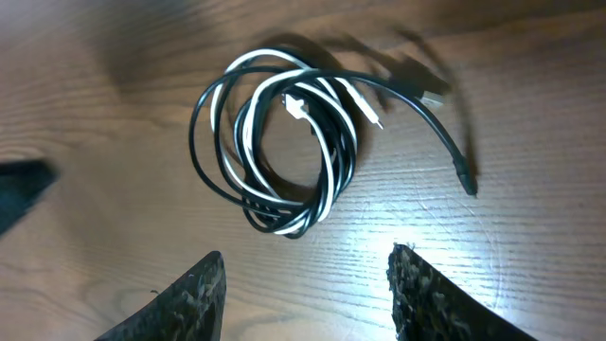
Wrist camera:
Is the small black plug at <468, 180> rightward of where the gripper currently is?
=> yes
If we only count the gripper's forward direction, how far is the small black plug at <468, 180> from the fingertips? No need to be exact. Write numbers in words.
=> nine centimetres
